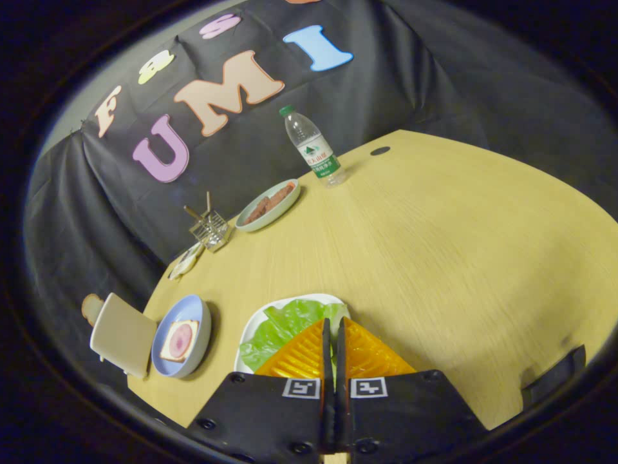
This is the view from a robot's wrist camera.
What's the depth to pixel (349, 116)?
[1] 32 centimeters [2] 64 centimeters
2
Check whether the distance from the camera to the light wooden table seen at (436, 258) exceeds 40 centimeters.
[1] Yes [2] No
2
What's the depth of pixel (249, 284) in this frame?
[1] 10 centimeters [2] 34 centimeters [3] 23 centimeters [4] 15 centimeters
2
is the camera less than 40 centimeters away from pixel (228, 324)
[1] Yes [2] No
1
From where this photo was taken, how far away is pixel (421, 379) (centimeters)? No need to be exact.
6 centimeters
